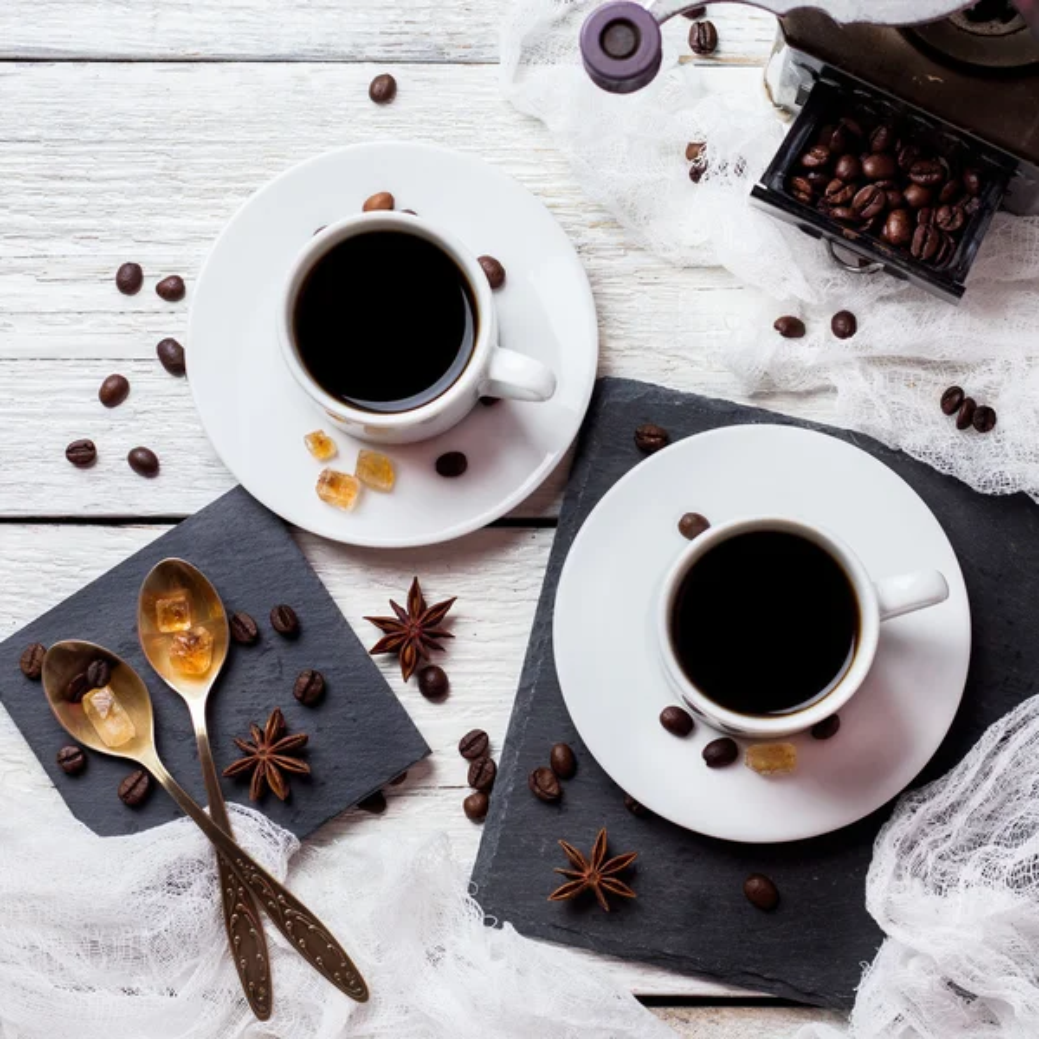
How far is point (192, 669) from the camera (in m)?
0.790
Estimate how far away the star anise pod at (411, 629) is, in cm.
79.1
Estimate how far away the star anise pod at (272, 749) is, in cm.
78.7
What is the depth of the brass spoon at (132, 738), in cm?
78.4
